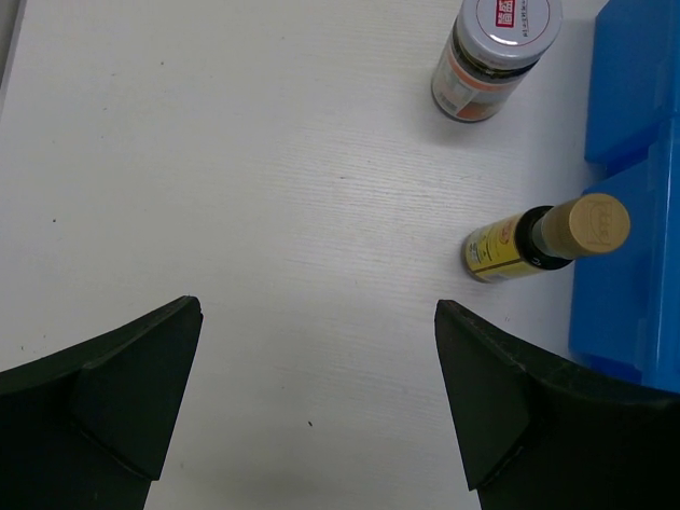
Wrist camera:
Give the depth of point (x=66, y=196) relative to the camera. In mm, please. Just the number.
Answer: 354
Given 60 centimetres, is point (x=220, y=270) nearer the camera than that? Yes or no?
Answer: Yes
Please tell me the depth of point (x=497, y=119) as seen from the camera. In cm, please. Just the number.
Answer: 35.2
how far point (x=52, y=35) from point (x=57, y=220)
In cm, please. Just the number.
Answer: 16.8
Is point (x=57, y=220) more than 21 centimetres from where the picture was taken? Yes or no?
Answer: Yes
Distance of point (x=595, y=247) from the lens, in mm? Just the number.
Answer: 189
